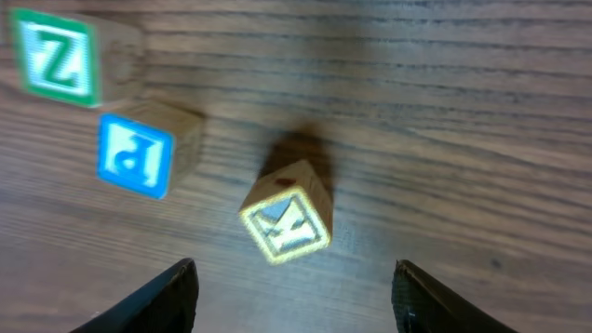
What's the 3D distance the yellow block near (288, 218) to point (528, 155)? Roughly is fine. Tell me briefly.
Around 11 centimetres, point to point.
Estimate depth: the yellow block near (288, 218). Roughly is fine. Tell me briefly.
Its depth is about 12 centimetres.
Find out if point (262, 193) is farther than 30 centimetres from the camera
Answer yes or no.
No.
